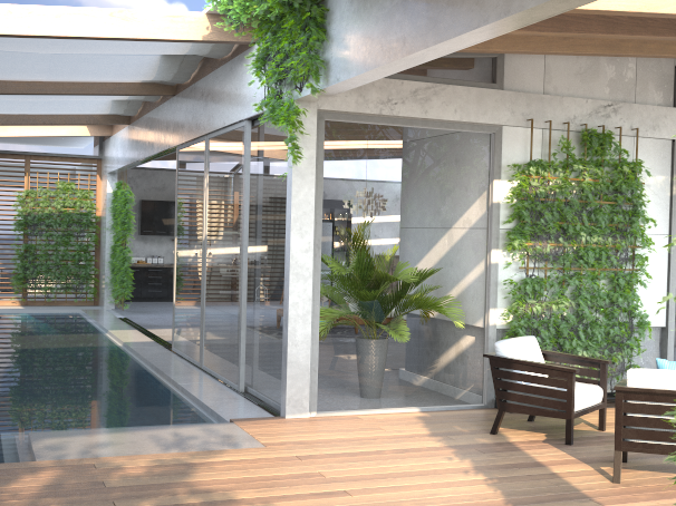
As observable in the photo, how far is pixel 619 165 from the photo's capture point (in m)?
9.40

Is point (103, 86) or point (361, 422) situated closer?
point (361, 422)

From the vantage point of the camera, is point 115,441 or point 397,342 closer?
point 115,441

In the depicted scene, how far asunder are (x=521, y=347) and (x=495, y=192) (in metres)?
1.69

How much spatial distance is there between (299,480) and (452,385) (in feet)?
9.99

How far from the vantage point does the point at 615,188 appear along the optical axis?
943 centimetres

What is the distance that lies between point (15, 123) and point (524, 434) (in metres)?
11.9

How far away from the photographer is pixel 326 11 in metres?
7.66

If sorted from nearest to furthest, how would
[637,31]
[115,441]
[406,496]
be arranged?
[406,496], [115,441], [637,31]

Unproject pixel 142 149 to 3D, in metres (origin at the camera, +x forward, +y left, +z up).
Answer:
(16.12, 3.11, 1.65)

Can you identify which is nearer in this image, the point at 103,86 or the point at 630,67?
the point at 630,67

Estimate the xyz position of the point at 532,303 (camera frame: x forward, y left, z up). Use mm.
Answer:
(9091, -1810, -472)

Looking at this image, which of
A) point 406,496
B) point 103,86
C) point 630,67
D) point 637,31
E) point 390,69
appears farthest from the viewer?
point 103,86

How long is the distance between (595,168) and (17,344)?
8812mm

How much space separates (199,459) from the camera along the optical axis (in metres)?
6.90

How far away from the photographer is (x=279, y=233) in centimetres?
912

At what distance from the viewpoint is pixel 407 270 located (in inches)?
350

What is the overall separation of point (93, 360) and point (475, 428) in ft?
20.5

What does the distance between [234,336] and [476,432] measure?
3211 mm

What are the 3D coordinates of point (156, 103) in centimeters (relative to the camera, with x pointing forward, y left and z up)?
(1504, 269, 224)

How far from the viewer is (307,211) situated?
27.9 feet

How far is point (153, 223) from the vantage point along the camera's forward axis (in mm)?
22894

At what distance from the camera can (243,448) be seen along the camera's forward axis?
7.27 m
